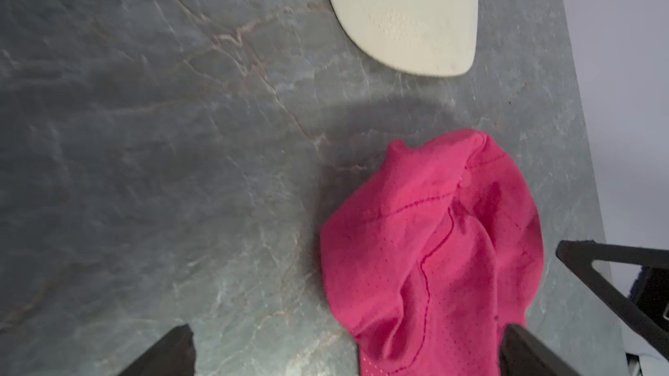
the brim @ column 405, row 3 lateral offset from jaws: right by 0.047 metres
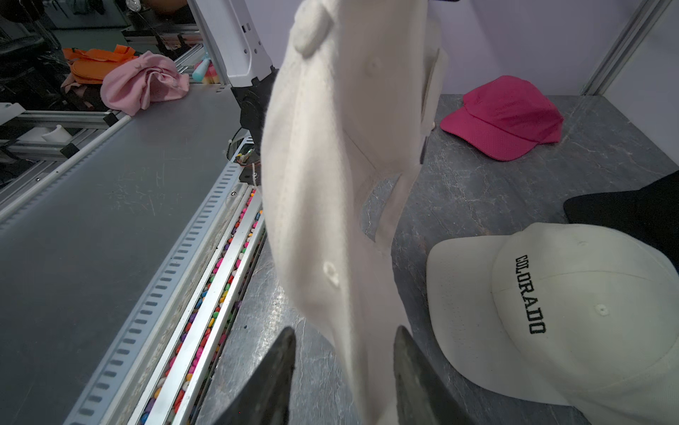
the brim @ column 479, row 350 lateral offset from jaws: right by 0.155 metres
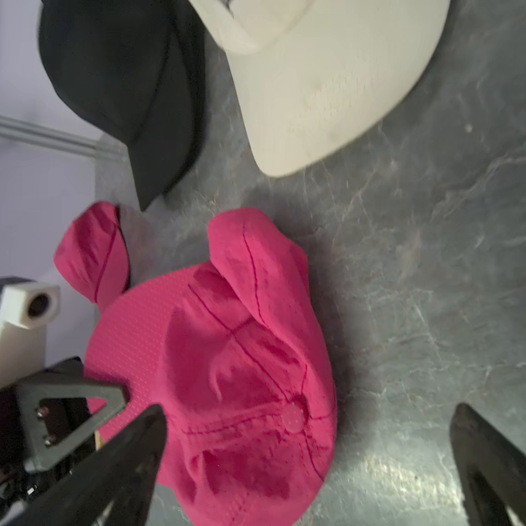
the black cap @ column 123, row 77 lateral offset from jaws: left by 0.182 metres
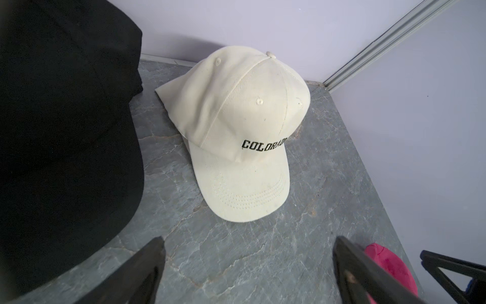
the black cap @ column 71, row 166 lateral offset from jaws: left by 0.151 metres
